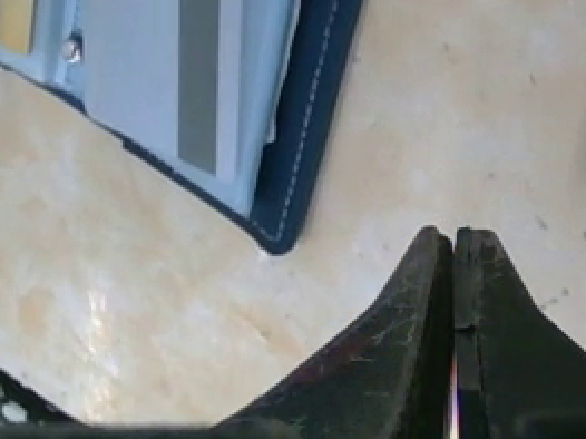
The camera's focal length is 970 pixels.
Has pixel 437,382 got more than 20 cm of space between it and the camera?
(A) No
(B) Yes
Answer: A
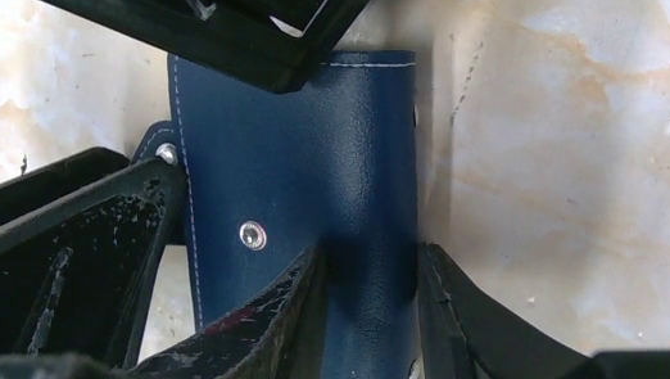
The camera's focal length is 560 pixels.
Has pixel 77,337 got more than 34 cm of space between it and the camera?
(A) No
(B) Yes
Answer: A
